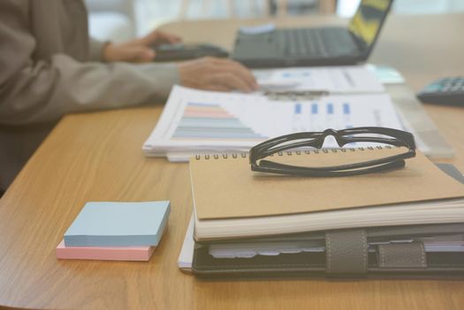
**Question:** Depth-wise, the black spiral binding at 289,152 or the stack of paper at 269,113: which comes first?
**Answer:** The black spiral binding

**Question:** What's the end-to-end length of the stack of paper at 269,113 (centimetres)?
**Answer:** 27.8 centimeters

**Question:** Which one's longer overall, the leather strap loop at 402,256 or the eyeglasses at 341,141?
**Answer:** The eyeglasses

**Question:** What's the depth of the pink sticky note at 104,252 in this frame (centimetres)?
**Answer:** 71.5 centimeters

